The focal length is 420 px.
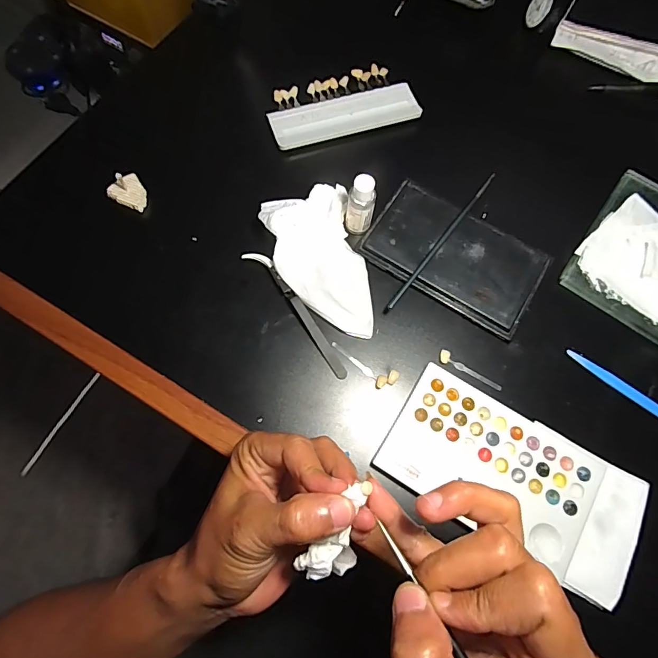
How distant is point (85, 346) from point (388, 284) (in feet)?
0.847

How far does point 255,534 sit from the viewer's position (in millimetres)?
210

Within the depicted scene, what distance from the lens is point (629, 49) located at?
1.453ft

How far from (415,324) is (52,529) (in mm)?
1112

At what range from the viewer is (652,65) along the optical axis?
1.443ft

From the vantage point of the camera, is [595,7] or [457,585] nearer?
[457,585]

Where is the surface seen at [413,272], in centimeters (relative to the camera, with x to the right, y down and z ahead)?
(7.2, -4.8, 35.9)

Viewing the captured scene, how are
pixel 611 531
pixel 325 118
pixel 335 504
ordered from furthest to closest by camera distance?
pixel 325 118 > pixel 611 531 > pixel 335 504

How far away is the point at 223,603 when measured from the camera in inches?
9.17

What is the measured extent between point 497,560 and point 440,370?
0.173 meters

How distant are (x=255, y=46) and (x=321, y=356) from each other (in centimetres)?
36.4

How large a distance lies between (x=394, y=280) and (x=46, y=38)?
0.705m

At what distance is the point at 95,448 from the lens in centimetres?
110.1

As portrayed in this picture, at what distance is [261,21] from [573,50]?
34.4 cm

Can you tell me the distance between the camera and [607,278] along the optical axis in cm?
36.5

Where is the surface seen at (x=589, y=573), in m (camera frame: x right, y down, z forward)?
(0.183, 0.172, 0.295)

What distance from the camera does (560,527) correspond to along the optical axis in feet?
0.986

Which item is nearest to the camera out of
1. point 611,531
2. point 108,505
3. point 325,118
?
point 611,531

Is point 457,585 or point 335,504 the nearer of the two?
point 457,585

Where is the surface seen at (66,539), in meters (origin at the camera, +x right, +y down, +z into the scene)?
(-0.629, 0.503, 1.018)

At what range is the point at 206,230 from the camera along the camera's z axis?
15.03 inches

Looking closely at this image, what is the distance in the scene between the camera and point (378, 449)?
0.321 metres

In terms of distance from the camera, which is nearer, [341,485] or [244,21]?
[341,485]
